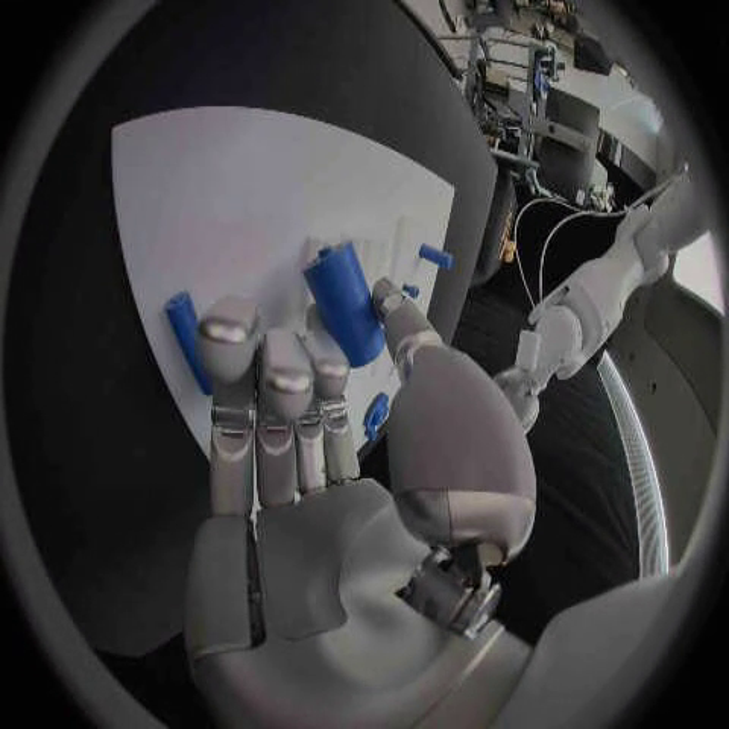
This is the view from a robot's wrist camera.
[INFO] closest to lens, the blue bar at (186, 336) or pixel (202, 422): the blue bar at (186, 336)
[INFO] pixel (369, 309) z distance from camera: 12.3 cm
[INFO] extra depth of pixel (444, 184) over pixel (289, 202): 12.1 cm
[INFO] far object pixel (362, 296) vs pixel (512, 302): pixel (512, 302)
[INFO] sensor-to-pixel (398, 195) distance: 17.6 cm
